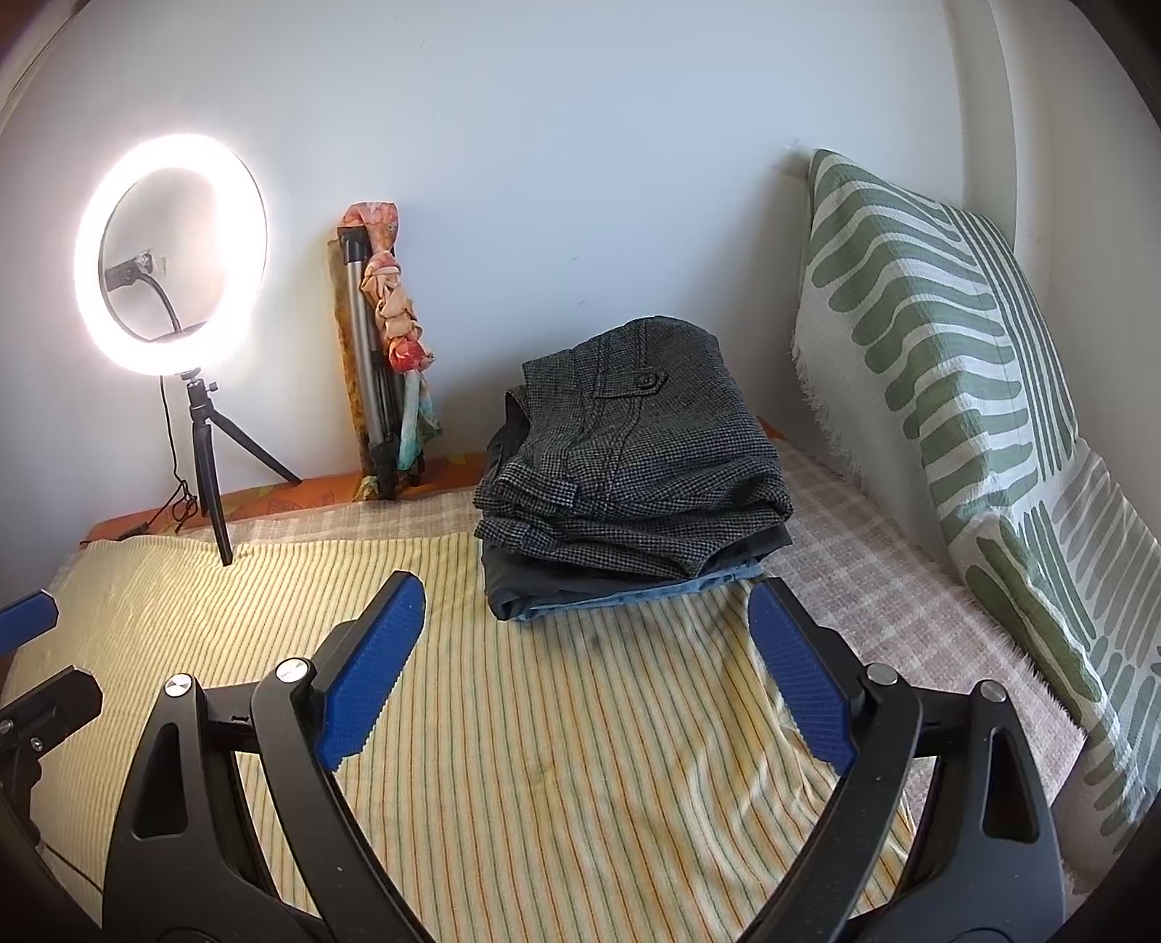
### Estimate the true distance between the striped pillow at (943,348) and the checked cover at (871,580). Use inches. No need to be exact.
About 10in

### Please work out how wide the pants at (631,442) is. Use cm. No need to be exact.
About 20cm

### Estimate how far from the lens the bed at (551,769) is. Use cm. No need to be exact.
About 21cm

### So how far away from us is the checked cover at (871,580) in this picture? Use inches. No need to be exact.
About 13in

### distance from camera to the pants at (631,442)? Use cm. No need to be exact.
About 30cm

